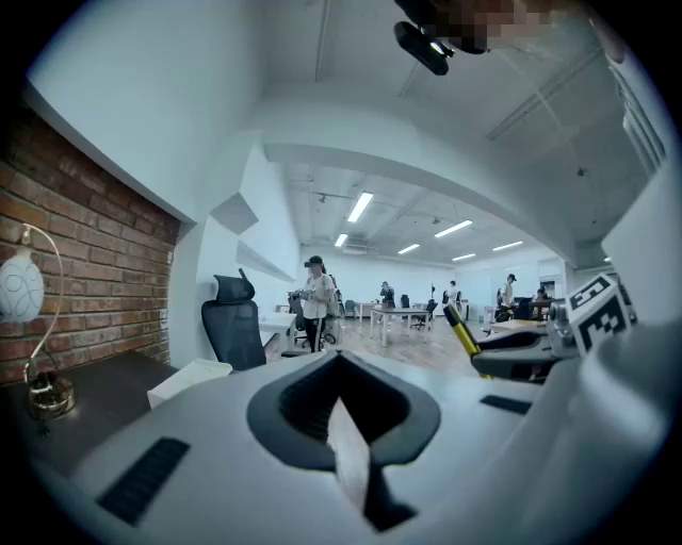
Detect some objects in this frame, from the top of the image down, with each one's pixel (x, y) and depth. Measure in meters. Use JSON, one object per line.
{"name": "white table", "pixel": [386, 313], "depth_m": 3.280}
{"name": "black office chair", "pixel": [230, 321], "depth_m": 0.801}
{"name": "white table", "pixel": [280, 324], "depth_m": 1.490}

